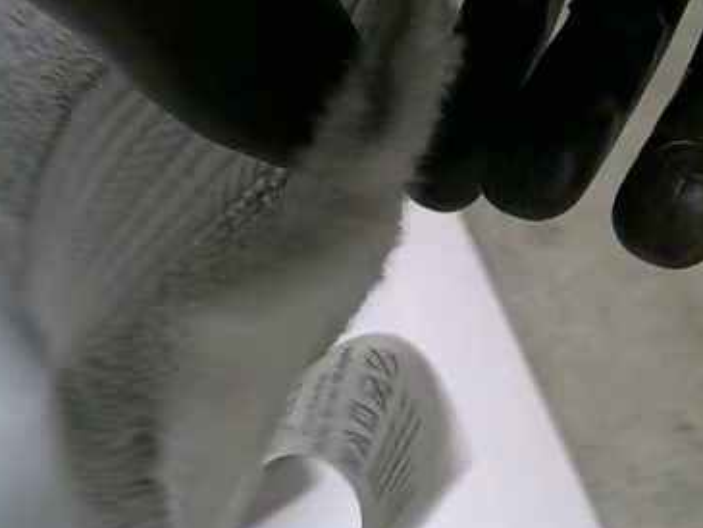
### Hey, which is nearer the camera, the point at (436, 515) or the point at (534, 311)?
point at (436, 515)

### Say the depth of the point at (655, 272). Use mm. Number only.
619

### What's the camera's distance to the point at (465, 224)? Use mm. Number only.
722

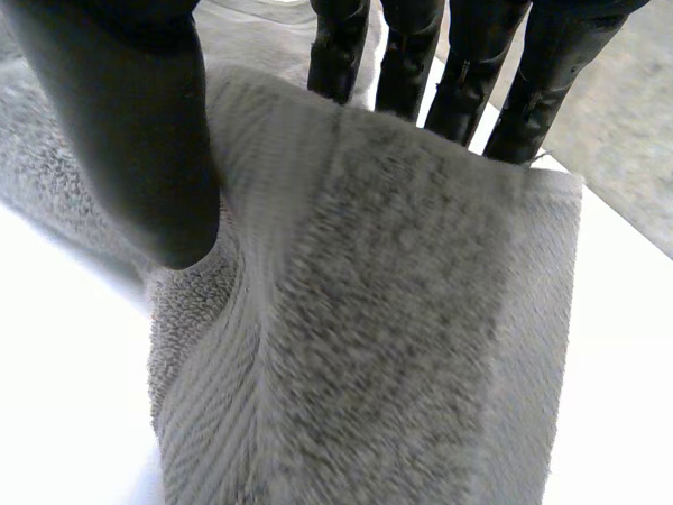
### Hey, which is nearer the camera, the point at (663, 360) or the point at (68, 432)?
point at (68, 432)

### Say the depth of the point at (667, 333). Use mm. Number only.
400

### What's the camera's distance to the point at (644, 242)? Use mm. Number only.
529

